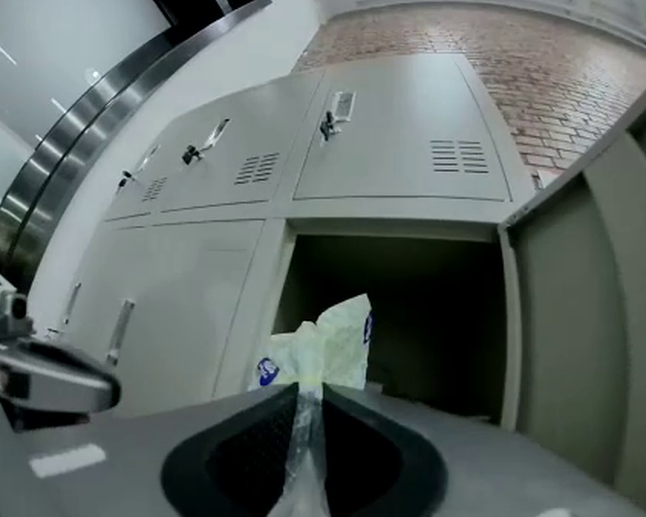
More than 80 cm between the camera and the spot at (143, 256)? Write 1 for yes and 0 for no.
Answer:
0
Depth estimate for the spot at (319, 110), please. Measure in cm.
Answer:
Maybe 38.3 cm.
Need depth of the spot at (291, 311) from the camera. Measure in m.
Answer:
Roughly 0.310 m.
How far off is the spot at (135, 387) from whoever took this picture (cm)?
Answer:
Roughly 23.5 cm.
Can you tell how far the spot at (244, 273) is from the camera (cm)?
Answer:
26.7 cm or so.
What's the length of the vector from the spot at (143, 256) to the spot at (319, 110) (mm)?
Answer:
Somewhere around 407 mm.
